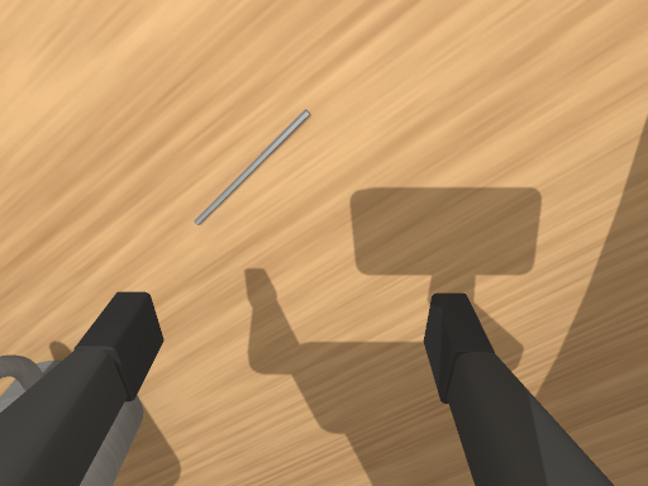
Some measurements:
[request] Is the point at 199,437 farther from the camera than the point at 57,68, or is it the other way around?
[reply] point at 199,437
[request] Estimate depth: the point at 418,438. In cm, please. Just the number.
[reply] 25.6
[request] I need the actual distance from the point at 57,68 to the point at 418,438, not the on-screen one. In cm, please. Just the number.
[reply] 28.0
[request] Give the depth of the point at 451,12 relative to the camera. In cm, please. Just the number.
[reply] 13.6
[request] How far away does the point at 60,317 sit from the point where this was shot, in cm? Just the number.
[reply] 20.3
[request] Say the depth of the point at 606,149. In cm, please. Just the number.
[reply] 16.1
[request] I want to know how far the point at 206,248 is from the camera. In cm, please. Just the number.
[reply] 18.3
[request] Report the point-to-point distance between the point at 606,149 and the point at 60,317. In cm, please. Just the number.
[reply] 27.5
